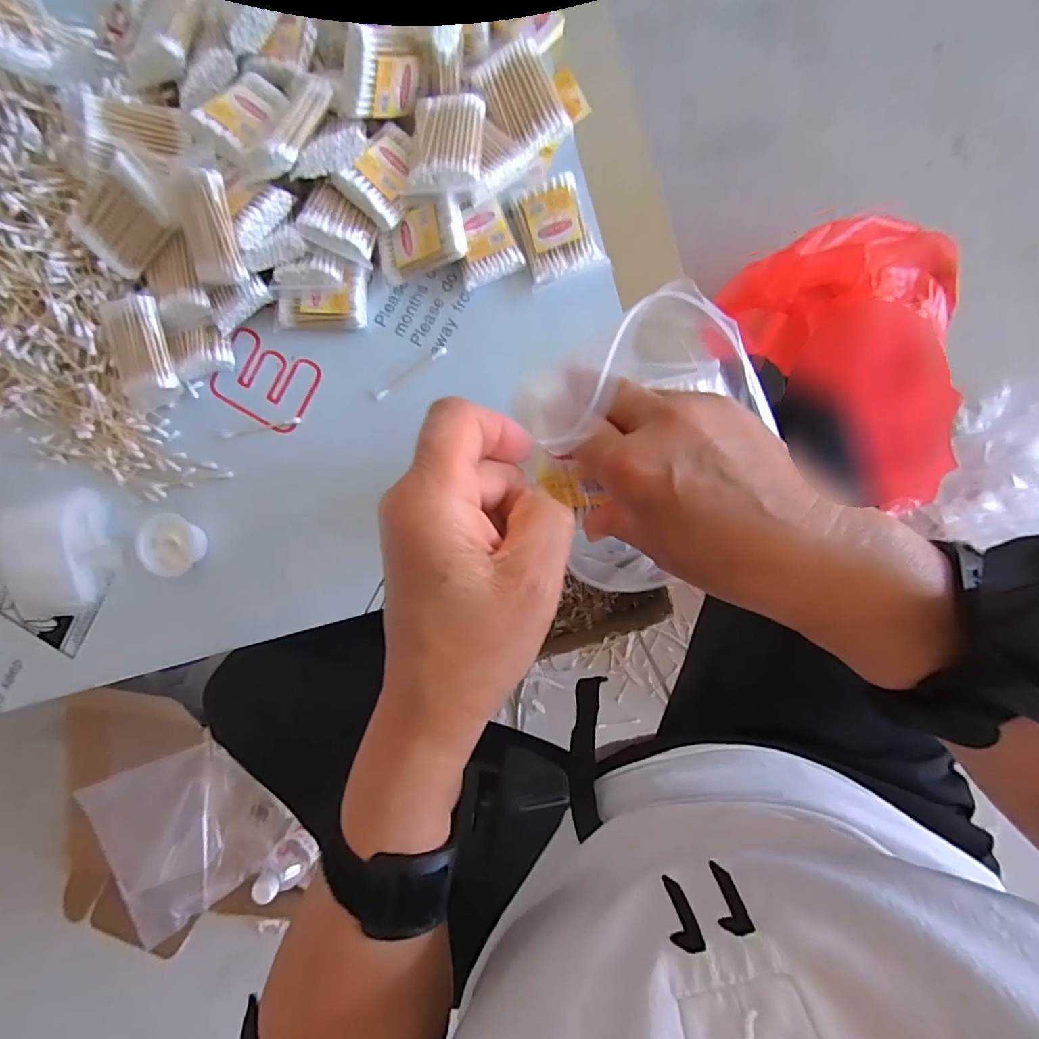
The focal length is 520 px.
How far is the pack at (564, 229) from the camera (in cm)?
43.1
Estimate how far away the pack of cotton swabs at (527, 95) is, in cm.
42.1
